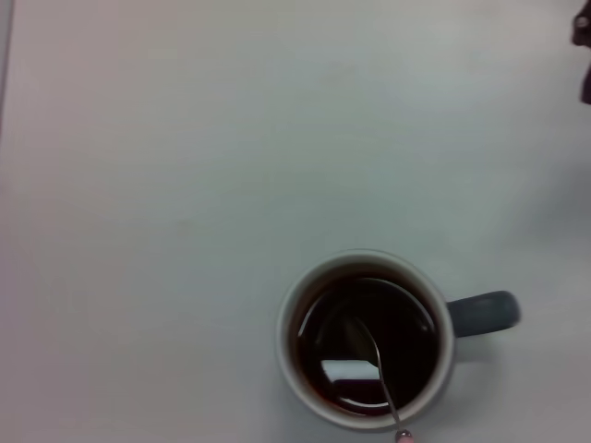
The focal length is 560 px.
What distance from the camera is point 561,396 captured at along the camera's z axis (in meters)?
0.31

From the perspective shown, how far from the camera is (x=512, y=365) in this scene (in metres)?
0.32

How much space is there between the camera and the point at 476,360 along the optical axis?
321 mm

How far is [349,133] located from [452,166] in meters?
0.07

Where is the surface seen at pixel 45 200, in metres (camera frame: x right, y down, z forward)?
(-0.170, -0.016, 0.395)

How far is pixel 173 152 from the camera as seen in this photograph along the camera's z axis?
1.273 ft

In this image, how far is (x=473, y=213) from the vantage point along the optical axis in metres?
0.34

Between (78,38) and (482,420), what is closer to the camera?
(482,420)

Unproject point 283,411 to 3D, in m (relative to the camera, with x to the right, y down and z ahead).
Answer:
(-0.003, 0.111, 0.333)

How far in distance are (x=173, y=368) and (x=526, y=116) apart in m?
0.27

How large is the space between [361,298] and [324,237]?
5.6cm

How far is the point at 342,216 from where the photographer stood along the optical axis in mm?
356

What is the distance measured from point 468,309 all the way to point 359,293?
0.212ft

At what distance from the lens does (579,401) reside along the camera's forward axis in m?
0.31

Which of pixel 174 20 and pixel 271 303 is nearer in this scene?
pixel 271 303

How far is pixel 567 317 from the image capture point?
0.32m

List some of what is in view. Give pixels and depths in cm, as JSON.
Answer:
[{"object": "liquid", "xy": [408, 341], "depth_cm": 30.8}]
